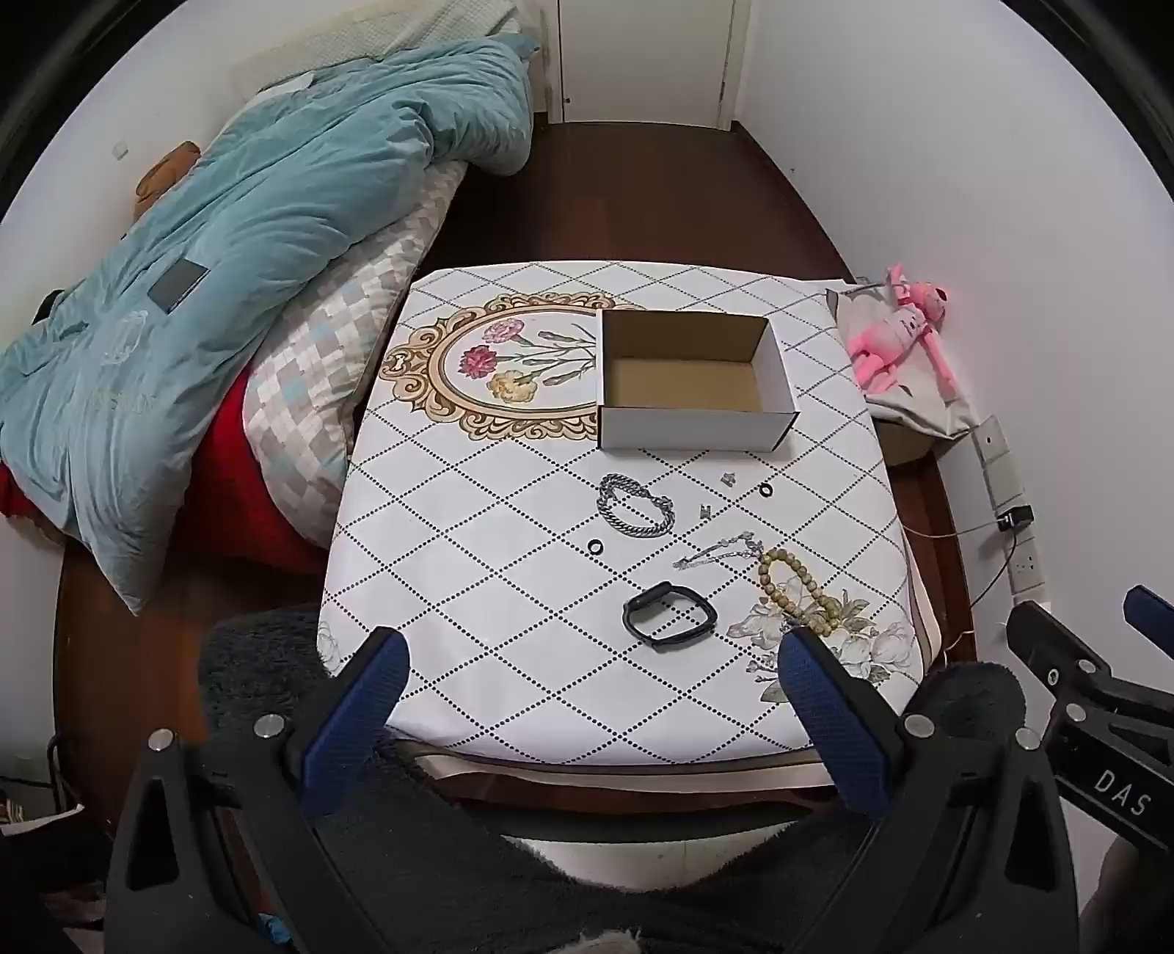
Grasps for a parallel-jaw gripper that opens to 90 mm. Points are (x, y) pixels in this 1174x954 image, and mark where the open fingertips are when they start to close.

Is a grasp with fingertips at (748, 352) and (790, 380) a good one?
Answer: No

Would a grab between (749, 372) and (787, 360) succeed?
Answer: Yes

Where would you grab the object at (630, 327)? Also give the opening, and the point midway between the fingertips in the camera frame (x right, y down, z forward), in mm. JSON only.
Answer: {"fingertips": [[707, 457], [725, 406]], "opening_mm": 60, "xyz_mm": [112, -60, 387]}

